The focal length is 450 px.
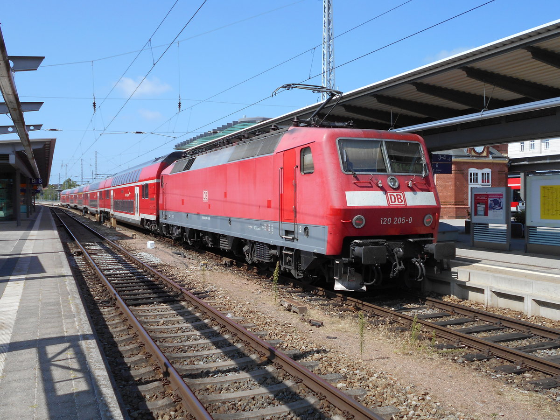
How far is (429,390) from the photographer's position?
5070 mm

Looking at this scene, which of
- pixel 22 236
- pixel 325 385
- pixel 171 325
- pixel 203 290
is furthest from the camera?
pixel 22 236

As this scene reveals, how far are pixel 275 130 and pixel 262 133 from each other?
91 centimetres

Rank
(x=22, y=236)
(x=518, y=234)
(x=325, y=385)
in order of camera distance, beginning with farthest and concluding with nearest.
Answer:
(x=22, y=236), (x=518, y=234), (x=325, y=385)

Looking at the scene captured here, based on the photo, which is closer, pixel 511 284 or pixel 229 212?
pixel 511 284

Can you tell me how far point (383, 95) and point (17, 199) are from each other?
90.2 ft

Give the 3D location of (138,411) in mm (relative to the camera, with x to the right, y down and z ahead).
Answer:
(-1430, 2045, 4523)

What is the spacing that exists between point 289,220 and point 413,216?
2.50m

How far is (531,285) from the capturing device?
26.5 feet

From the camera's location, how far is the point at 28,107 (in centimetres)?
1130

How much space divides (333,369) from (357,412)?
1.23 metres

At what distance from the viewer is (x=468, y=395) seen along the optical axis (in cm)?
496

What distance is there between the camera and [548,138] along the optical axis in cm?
1191

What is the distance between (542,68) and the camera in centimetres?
970

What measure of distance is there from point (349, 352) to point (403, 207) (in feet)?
10.9

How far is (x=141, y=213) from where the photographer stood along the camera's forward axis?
23672 mm

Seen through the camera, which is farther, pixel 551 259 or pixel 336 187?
pixel 551 259

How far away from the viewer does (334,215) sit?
313 inches

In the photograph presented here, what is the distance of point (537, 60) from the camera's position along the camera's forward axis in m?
9.16

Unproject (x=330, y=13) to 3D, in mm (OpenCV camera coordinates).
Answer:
(2812, -11000, 25031)

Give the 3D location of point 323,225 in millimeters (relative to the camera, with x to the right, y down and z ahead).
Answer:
(799, 278, 8172)

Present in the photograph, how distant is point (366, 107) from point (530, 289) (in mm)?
7648

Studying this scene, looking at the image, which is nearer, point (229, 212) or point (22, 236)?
point (229, 212)
